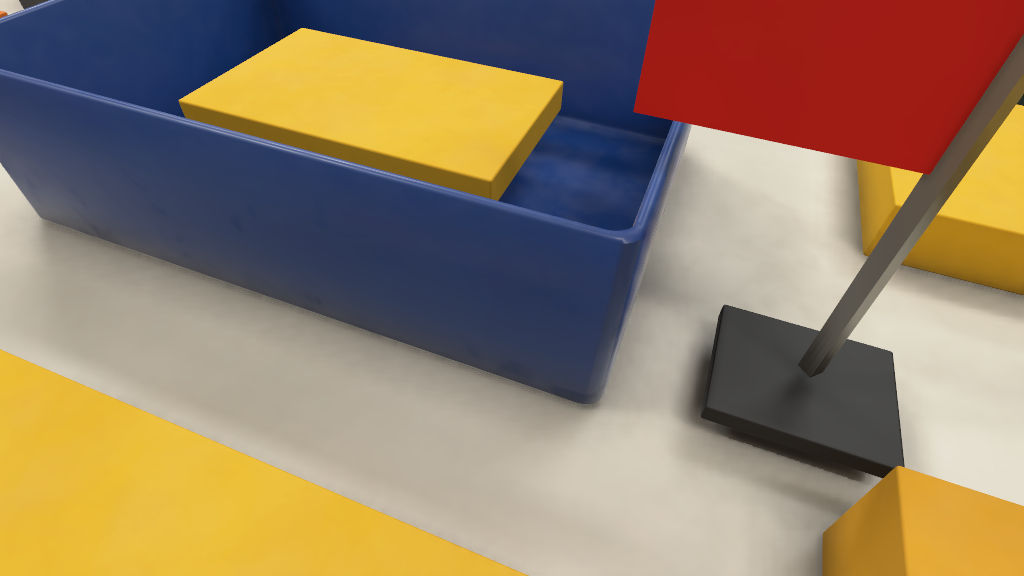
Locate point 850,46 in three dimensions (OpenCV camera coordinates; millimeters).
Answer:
(147, -105, 246)

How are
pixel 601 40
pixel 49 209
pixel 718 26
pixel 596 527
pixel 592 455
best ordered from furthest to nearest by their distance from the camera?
1. pixel 601 40
2. pixel 49 209
3. pixel 592 455
4. pixel 596 527
5. pixel 718 26

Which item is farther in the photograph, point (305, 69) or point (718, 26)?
point (305, 69)

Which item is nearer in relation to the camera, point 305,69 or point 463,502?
point 463,502

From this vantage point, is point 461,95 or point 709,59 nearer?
point 709,59

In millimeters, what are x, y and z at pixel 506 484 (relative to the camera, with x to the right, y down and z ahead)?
(-4, 127, 364)

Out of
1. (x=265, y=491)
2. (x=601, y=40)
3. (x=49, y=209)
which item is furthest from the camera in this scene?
(x=601, y=40)

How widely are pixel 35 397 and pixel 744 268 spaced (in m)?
0.52

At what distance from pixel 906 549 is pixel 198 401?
42.8 centimetres

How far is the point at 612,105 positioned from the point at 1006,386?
0.44 meters

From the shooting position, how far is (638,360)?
1.433 ft

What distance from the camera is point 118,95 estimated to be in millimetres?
565

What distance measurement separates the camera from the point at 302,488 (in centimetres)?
28.6

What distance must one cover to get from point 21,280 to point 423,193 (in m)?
0.40

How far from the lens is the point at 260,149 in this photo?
346 mm

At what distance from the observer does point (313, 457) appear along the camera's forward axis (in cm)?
37.3

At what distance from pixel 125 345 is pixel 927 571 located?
51.9cm

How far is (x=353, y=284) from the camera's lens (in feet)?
1.33

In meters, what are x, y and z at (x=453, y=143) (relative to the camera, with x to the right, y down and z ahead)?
(-0.048, -0.118, 0.460)

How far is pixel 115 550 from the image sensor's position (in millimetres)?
263

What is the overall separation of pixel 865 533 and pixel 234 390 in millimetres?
405

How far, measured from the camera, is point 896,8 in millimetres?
231

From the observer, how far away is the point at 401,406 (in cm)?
40.2
